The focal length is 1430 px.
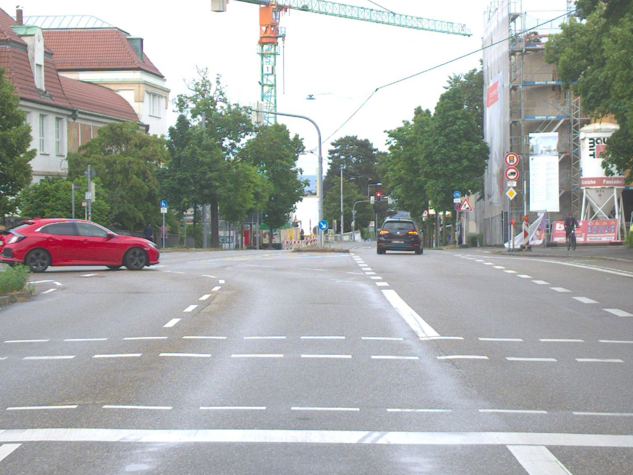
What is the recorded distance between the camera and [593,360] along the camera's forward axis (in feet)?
48.0

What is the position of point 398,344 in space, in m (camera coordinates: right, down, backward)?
(0.92, 1.19, -16.14)

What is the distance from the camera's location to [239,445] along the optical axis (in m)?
9.18

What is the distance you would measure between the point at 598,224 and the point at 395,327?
6045cm

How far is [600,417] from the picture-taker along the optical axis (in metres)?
10.6

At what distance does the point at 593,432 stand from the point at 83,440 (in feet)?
11.5

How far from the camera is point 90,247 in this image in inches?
1486

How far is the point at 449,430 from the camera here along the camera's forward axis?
9.85 metres

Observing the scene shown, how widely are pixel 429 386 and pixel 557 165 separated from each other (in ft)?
223

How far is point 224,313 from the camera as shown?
68.4 feet

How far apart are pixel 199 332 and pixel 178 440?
27.5ft

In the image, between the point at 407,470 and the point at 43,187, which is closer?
the point at 407,470

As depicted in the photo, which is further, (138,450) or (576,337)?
(576,337)

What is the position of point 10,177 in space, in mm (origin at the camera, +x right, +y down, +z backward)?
(-14662, -2856, -68486)

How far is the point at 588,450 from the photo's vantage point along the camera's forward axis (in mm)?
9151

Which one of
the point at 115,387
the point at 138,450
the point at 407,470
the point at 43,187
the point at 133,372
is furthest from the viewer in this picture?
the point at 43,187

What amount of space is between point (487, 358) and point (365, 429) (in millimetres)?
4858

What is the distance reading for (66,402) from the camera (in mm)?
11099

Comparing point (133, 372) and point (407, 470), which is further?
point (133, 372)

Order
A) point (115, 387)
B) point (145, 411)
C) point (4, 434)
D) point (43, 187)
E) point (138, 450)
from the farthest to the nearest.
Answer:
point (43, 187) → point (115, 387) → point (145, 411) → point (4, 434) → point (138, 450)

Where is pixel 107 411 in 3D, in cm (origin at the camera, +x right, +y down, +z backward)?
(-153, 127, -1053)

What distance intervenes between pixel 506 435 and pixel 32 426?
3.28 meters

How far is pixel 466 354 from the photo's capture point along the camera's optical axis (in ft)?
49.1
